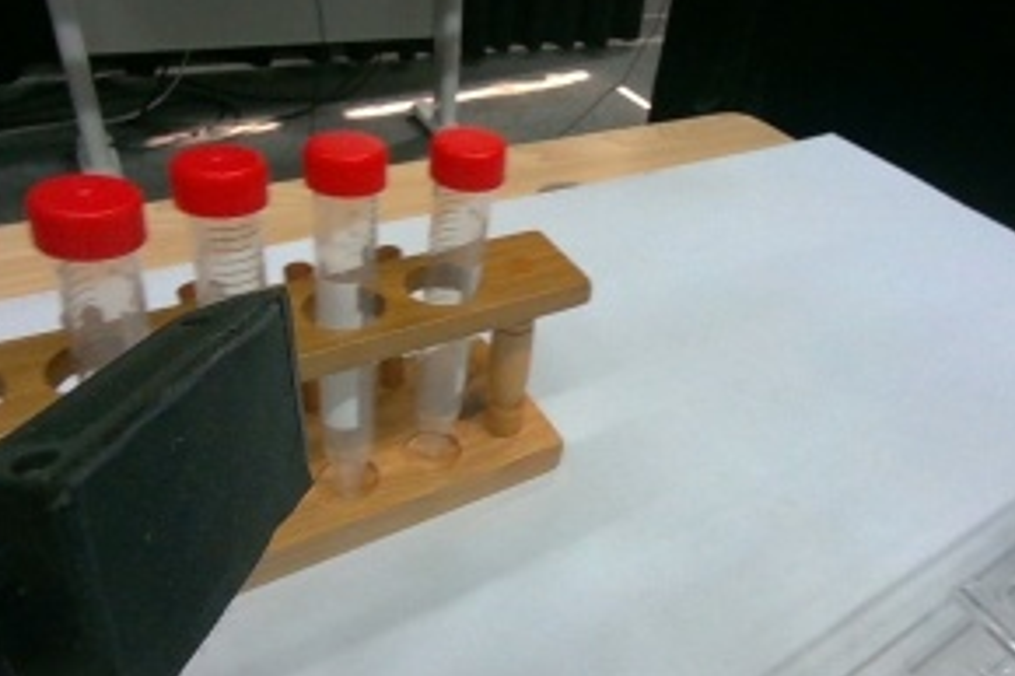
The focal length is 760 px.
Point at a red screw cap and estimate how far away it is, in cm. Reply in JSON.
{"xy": [348, 155], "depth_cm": 19.2}
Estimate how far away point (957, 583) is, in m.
0.276
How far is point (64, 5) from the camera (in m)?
1.319
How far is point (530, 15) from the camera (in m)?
2.385
